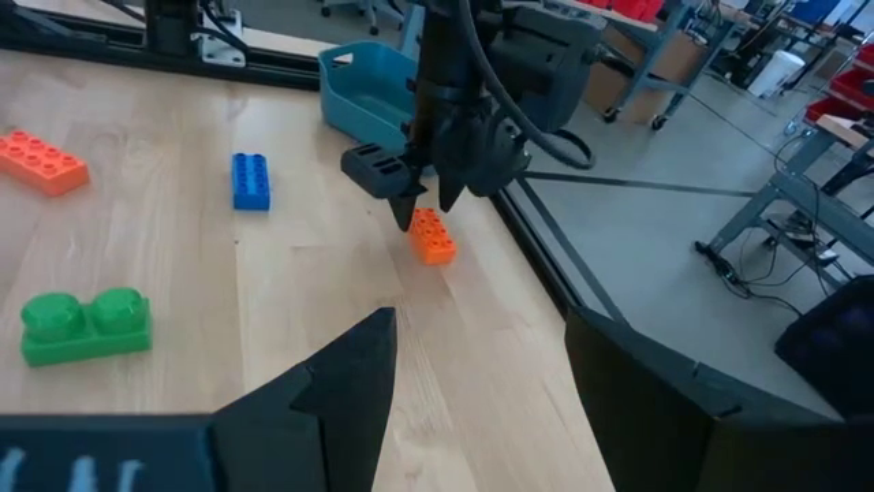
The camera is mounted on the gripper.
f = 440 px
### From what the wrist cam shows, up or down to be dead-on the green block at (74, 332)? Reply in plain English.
Go down.

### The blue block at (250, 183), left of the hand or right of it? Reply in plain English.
Left, I think.

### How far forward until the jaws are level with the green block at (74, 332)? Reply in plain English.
About 13.6 cm along the axis.

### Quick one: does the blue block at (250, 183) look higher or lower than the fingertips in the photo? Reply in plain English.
In the photo, the blue block at (250, 183) appears higher than the fingertips.

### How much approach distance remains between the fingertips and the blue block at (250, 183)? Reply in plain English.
Approx. 31.2 cm.

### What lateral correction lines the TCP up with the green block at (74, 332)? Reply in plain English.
Maybe 23.4 cm left.

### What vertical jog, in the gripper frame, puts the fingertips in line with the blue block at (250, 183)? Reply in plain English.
You'd move 3.2 cm down.

